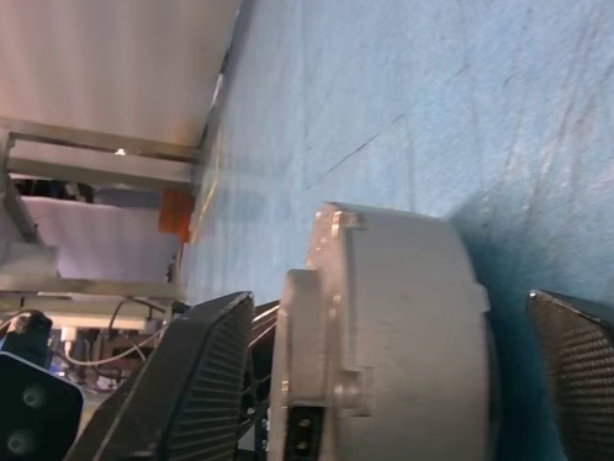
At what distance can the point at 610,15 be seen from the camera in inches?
3.69

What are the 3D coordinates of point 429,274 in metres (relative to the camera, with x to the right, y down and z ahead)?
(0.025, 0.009, 0.098)

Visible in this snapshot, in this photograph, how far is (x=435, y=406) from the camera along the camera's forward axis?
84mm

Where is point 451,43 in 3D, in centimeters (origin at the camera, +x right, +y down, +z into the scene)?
(4.5, -5.7, 15.0)

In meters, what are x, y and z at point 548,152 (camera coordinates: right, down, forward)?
(0.053, -0.017, 0.106)

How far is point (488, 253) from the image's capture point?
121 mm

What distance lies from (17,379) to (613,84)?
8.76 inches

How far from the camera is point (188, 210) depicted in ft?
3.550

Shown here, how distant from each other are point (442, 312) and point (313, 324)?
0.092ft

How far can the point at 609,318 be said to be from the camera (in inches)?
2.98

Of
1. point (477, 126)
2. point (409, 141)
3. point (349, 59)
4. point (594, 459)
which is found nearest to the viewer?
point (594, 459)

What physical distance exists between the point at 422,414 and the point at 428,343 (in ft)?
0.042

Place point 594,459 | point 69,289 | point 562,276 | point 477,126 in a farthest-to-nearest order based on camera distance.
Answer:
point 69,289 → point 477,126 → point 562,276 → point 594,459

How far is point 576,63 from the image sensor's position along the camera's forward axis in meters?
0.101

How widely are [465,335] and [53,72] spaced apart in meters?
0.927

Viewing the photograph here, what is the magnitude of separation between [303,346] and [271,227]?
25.7 centimetres

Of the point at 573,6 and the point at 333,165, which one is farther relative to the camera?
the point at 333,165

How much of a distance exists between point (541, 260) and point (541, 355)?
23 mm

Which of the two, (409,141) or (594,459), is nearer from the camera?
(594,459)

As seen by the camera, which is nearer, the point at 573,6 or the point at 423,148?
the point at 573,6

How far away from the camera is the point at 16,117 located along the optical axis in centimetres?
93.9

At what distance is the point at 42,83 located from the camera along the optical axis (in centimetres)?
86.7

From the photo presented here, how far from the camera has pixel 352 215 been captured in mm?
110
